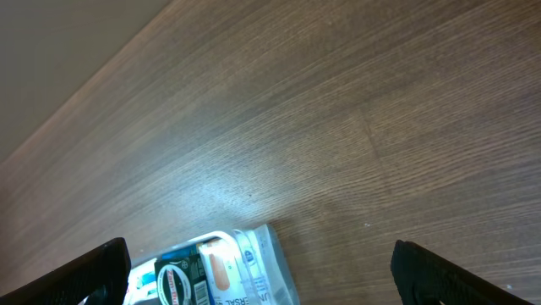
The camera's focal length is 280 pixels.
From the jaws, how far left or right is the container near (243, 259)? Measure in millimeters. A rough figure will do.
left 27 mm
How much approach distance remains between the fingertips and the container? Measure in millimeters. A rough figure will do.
145 mm
